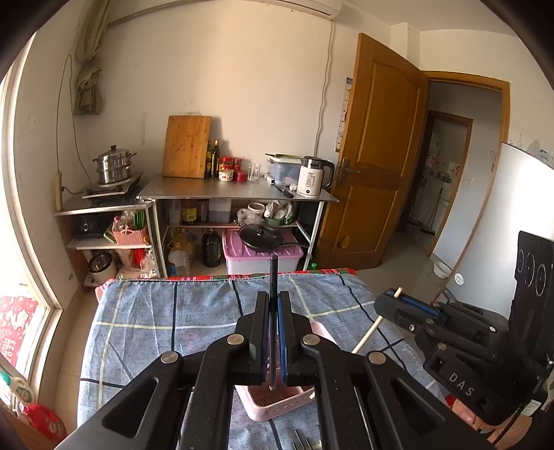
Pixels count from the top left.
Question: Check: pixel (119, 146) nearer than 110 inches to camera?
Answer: Yes.

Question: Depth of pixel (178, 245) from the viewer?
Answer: 139 centimeters.

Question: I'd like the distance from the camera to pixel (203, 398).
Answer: 5 centimeters.

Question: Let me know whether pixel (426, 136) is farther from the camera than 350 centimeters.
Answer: No.

